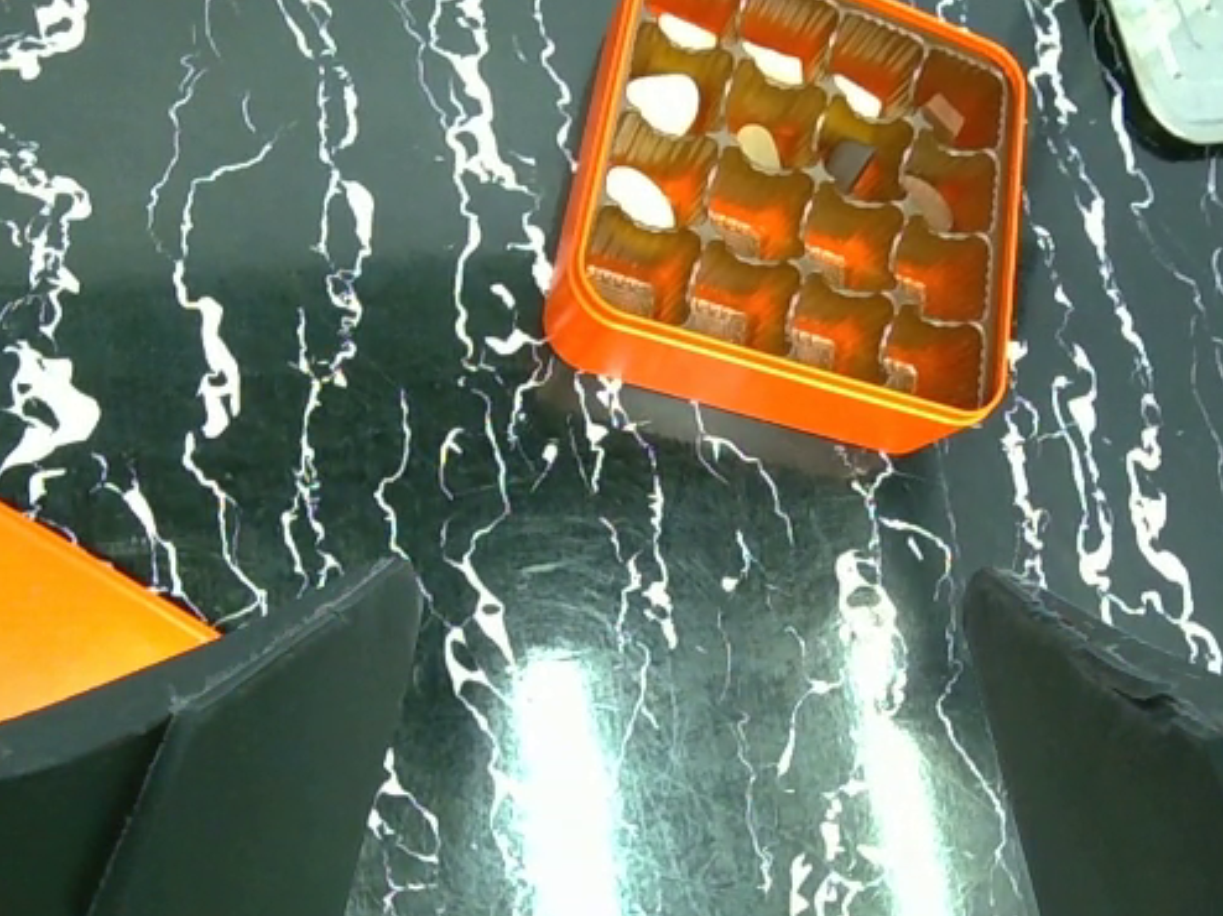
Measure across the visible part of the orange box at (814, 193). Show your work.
True span ≈ 18.8 cm
Endpoints: (585, 131), (1015, 248)
Span in the image = √((1015 − 585)² + (248 − 131)²) = 446 px
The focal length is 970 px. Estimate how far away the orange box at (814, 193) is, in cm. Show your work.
Depth = focal length × true span / span in the image = 970 × 18.8 / 446 = 40.9 cm
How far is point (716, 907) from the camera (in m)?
0.369
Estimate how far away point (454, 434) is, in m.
0.374
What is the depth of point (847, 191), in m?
0.434
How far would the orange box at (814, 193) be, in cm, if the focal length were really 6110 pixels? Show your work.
Depth = focal length × true span / span in the image = 6110 × 18.8 / 446 = 257.6 cm
